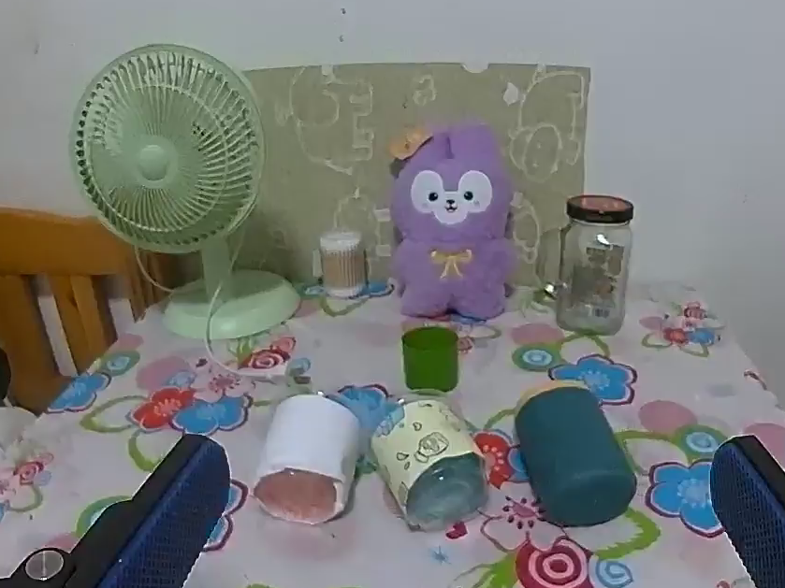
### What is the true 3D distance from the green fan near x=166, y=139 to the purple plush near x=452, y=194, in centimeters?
~31.4 centimeters

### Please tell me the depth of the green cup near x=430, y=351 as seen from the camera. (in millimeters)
Roughly 501 millimeters.

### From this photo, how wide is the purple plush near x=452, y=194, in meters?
roughly 0.130 meters

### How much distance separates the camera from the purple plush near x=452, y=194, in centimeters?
Its depth is about 64.0 centimeters.

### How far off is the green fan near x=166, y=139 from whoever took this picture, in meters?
Somewhere near 0.480 meters.

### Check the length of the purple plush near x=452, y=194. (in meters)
Probably 0.217 meters.

